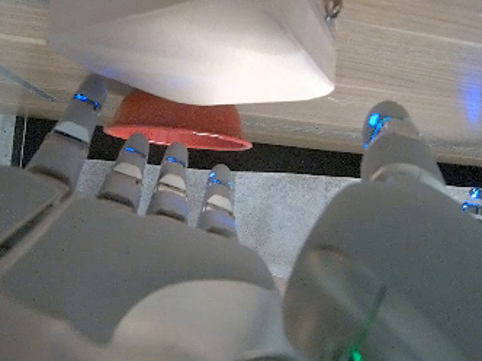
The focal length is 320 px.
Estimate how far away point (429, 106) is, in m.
0.342
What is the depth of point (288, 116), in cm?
45.9
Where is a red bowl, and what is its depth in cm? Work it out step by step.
Location: (198, 125)
Edge pixels: (116, 112), (241, 132)
Size in pixels = √((241 - 116)² + (132 - 112)²) = 127 px
Actual size ≈ 12.1 cm
Depth = focal length · actual size / size in pixels = 320 · 12.1 / 127 = 30.5 cm
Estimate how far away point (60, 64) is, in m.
0.319
